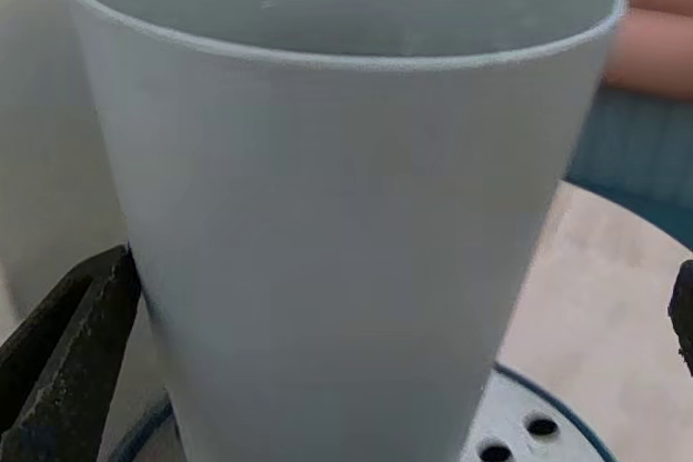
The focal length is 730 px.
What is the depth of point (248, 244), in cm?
10.1
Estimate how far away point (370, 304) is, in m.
0.107
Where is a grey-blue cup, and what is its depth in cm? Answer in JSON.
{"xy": [343, 227], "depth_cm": 9.5}
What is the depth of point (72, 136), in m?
0.131
